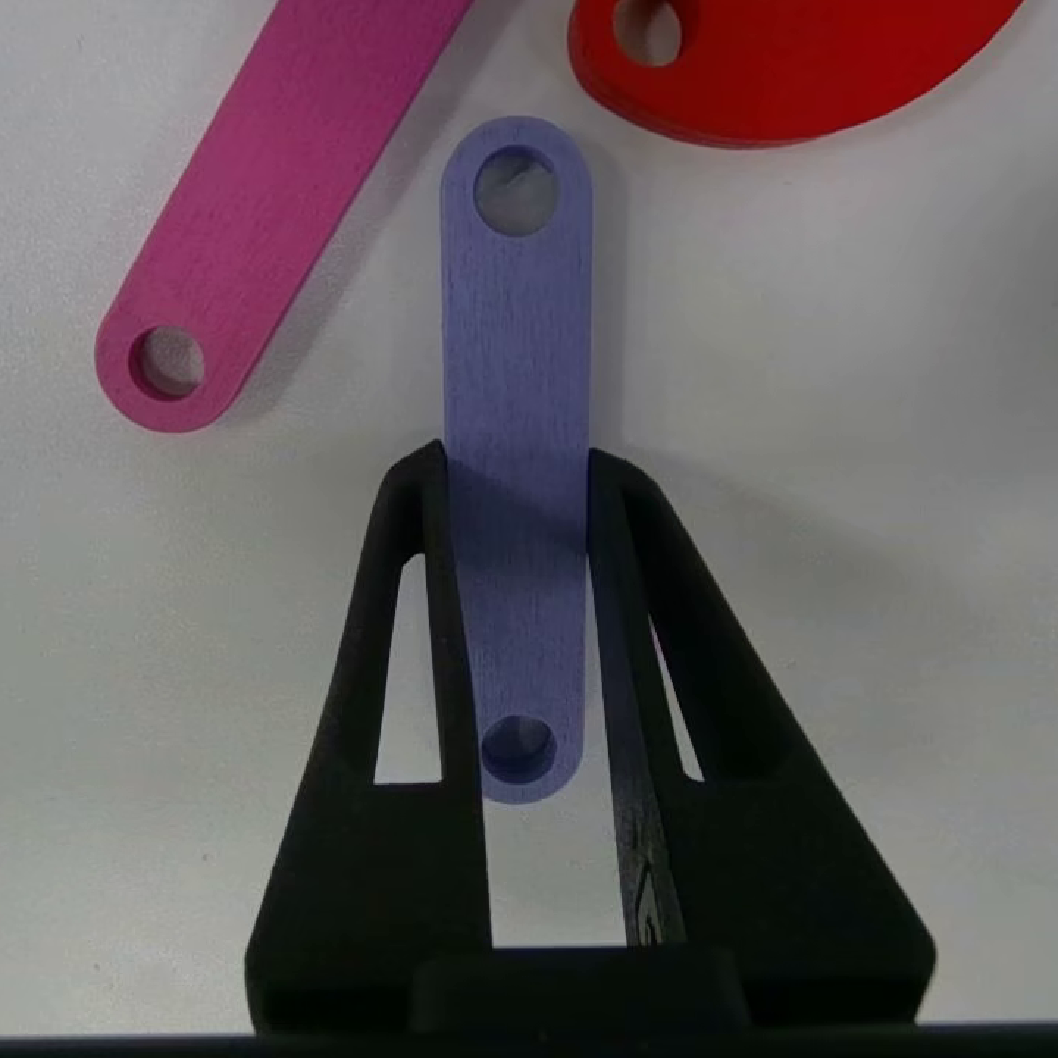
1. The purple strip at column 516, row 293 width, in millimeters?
The purple strip at column 516, row 293: about 16 millimeters.
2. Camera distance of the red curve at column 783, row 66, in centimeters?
Roughly 9.3 centimeters from the viewpoint.
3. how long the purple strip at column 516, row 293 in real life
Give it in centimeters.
I'd guess 8.0 centimeters.
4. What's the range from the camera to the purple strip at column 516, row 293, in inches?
Depth: 3.9 inches.
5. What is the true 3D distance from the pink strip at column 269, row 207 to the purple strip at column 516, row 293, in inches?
It's about 1.0 inches.
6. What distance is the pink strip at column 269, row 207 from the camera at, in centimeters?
About 9.4 centimeters from the camera.
